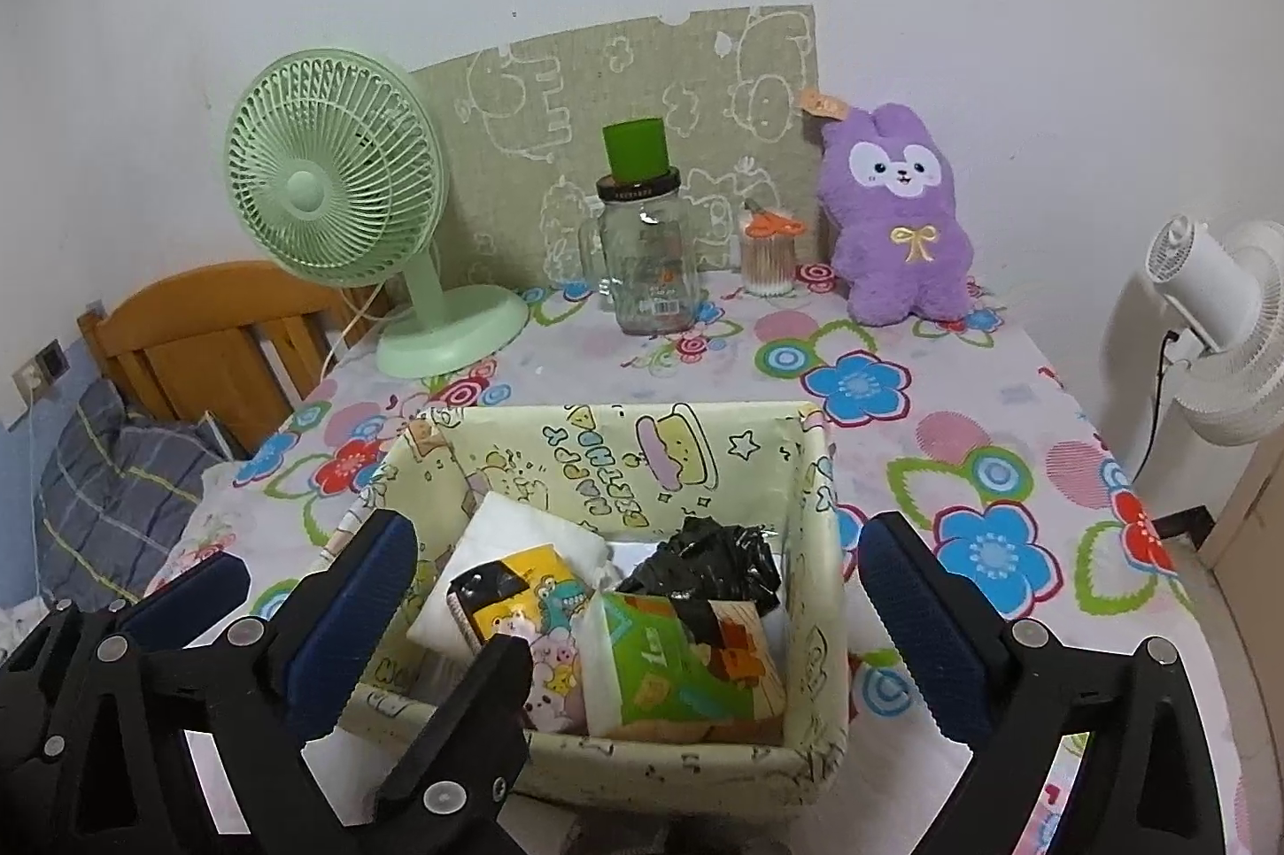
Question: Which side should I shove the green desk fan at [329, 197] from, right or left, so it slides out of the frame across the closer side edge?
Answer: right

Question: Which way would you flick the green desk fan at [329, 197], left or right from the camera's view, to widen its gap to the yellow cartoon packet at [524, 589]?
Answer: left

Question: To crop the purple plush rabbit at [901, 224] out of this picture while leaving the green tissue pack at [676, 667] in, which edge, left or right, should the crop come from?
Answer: right

